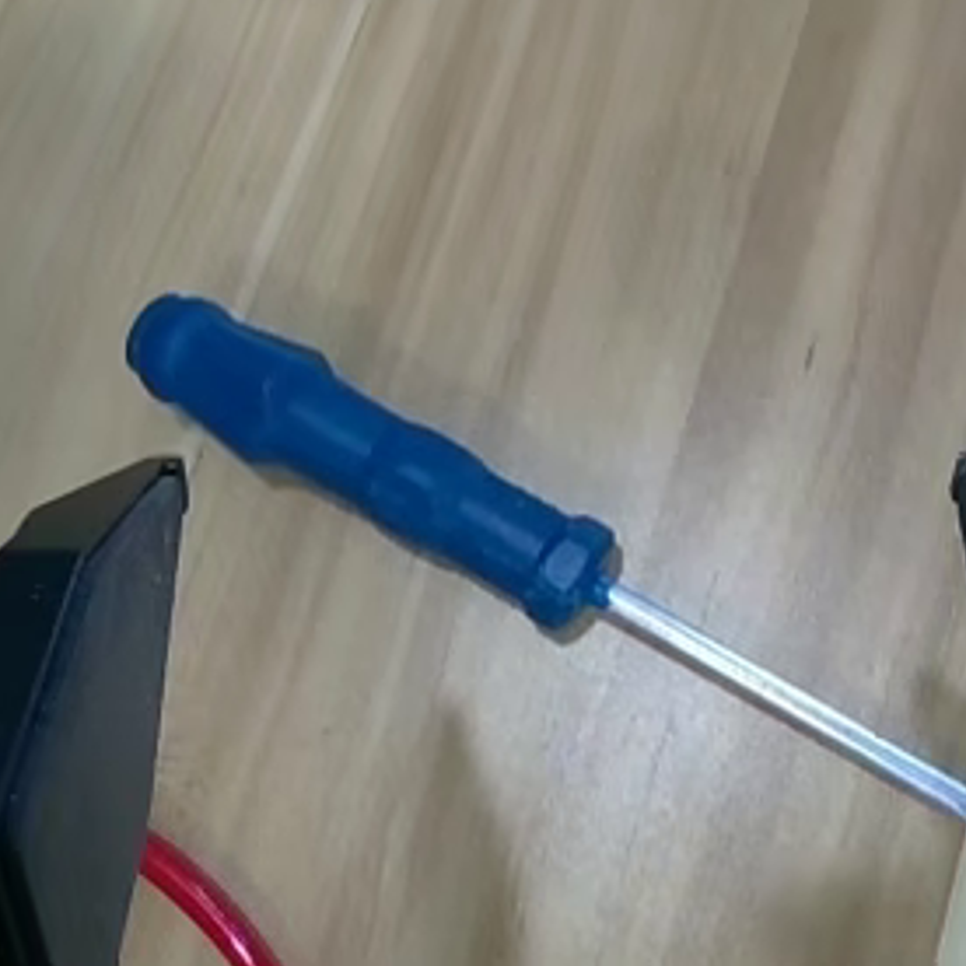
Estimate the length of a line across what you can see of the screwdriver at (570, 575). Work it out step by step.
Real size: about 1.8 cm
Edges: (544, 624), (600, 523)
Size in the image = sqrt((600 - 544)^2 + (624 - 523)^2) = 115 px
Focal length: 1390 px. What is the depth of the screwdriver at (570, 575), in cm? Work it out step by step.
Depth = focal length * real size / size in the image = 1390 * 1.8 / 115 = 21.8 cm
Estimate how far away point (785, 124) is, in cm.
24.2
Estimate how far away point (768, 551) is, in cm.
22.3
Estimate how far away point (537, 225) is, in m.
0.242
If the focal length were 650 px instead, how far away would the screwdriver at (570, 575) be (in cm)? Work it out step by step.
Depth = focal length * real size / size in the image = 650 * 1.8 / 115 = 10.2 cm
